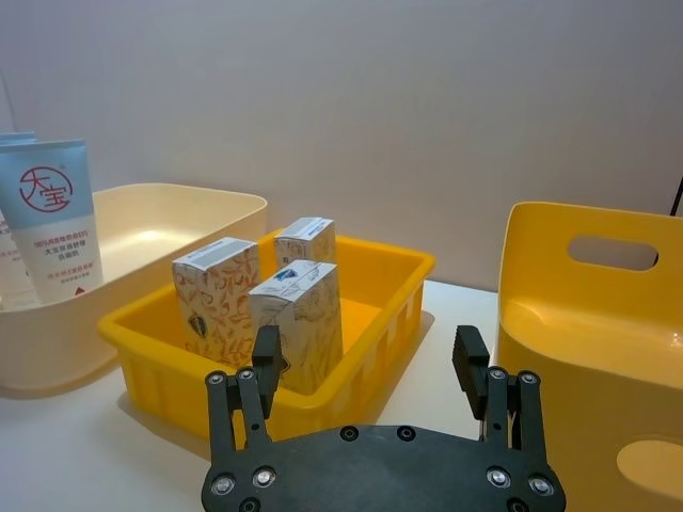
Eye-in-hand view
Operator: Seen from the camera, which is farther off, point (101, 143) or point (433, 129)?
Robot: Point (101, 143).
Operator: Estimate the true distance between point (101, 143) and point (265, 98). In meters, please.
Robot: 0.324 m.
Operator: Distance of point (647, 37) from the lens in meters?
Robot: 0.366 m.
Operator: How far back from the lens is point (267, 246) in meters?
Robot: 0.440 m.
